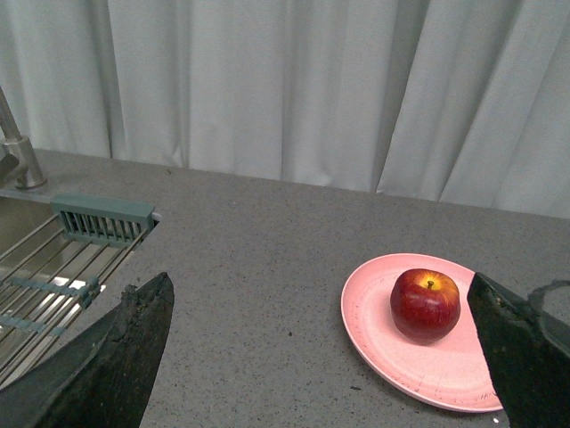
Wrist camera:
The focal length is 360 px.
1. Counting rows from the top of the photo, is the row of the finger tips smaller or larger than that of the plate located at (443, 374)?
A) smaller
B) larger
A
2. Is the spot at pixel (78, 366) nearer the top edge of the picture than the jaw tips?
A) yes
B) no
B
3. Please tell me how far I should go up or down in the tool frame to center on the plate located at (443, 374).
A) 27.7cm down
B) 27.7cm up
A
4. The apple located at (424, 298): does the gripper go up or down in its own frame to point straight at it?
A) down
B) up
A
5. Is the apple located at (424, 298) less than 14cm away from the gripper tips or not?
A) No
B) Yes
A
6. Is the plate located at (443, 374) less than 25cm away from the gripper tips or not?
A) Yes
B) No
B
